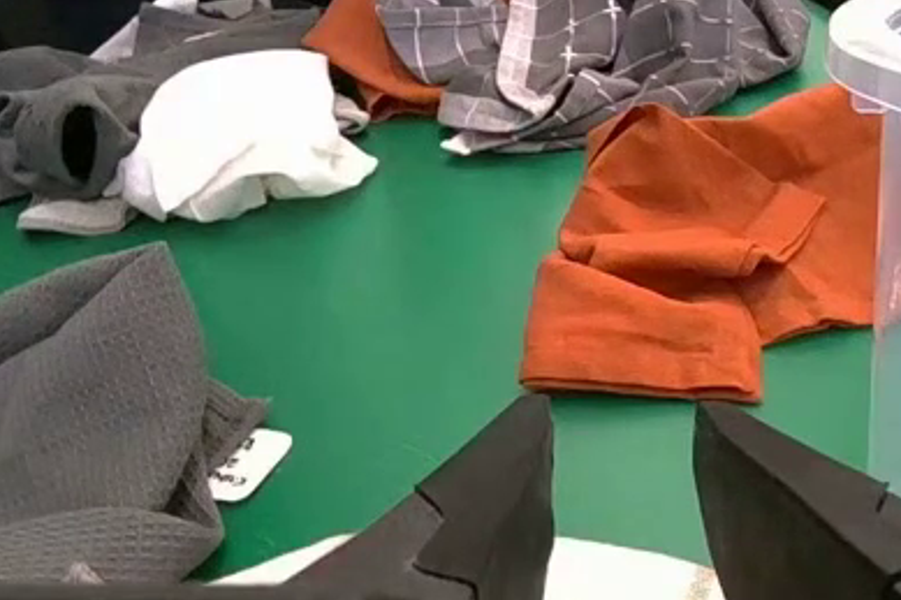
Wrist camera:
Query: To push the rust orange towel at (714, 262) off the farther of the photo's left and right edges, which side of it do I poke, left or right? Return JSON.
Result: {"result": "right"}
Query: If the camera pans left, will the rust orange towel at (714, 262) drift toward the middle of the frame? Return JSON.
Result: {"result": "no"}
